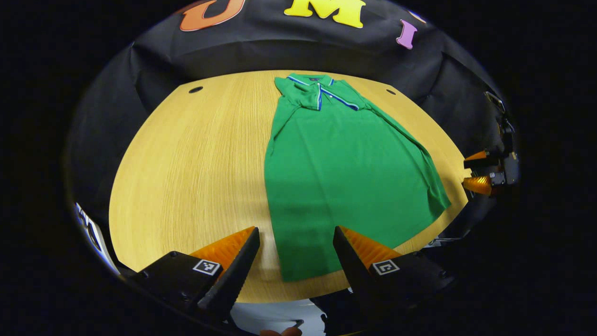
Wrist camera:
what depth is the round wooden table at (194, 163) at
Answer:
From the lens, the round wooden table at (194, 163) is about 0.190 m away.
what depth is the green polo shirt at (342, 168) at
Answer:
From the lens, the green polo shirt at (342, 168) is about 0.211 m away.
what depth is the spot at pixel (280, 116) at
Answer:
From the lens, the spot at pixel (280, 116) is about 0.268 m away.
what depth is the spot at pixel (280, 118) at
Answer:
From the lens, the spot at pixel (280, 118) is about 0.264 m away.
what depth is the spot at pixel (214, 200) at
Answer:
From the lens, the spot at pixel (214, 200) is about 0.161 m away.
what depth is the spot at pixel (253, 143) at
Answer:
From the lens, the spot at pixel (253, 143) is about 0.224 m away.
